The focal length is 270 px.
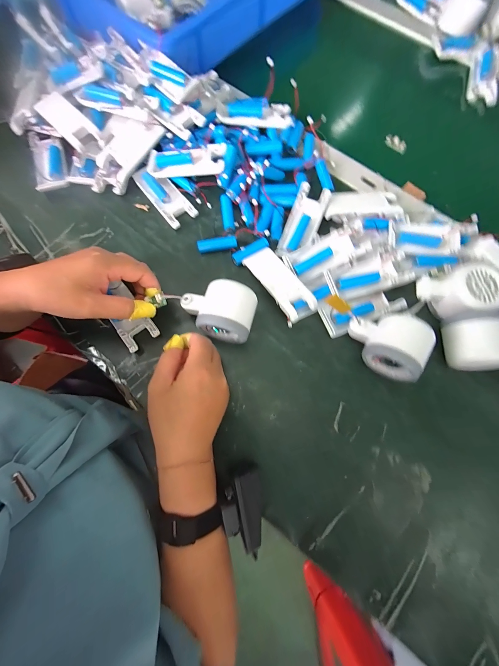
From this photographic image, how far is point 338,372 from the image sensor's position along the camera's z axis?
1.035 ft

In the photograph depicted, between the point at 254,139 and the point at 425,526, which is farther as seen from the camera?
the point at 254,139

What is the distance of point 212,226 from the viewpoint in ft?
1.207

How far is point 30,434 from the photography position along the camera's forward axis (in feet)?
0.763

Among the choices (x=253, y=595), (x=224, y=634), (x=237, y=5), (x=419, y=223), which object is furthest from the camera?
(x=253, y=595)

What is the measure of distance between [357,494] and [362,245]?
28.6 centimetres

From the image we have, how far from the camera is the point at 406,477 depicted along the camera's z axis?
287 millimetres

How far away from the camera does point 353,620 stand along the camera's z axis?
71.1cm

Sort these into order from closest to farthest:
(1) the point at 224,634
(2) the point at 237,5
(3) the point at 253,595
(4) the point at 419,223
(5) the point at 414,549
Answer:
(1) the point at 224,634 < (5) the point at 414,549 < (4) the point at 419,223 < (2) the point at 237,5 < (3) the point at 253,595

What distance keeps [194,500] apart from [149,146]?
439 millimetres

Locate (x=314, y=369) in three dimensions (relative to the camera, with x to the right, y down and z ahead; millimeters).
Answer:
(78, 43, 315)

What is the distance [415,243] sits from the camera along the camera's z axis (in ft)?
1.116

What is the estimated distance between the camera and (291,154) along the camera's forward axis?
0.383 m

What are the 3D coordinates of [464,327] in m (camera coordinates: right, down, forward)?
(0.230, -0.006, 0.284)

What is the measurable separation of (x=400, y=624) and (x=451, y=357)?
261mm

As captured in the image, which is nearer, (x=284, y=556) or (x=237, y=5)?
(x=237, y=5)

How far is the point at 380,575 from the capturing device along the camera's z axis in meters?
0.260

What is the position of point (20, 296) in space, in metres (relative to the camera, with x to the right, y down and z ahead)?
(-0.209, -0.033, 0.243)

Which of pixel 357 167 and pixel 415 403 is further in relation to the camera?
pixel 357 167

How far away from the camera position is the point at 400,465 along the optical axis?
0.291 metres

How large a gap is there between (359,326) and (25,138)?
1.757 ft

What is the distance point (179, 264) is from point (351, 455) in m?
0.307

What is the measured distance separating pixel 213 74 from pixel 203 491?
1.766 feet
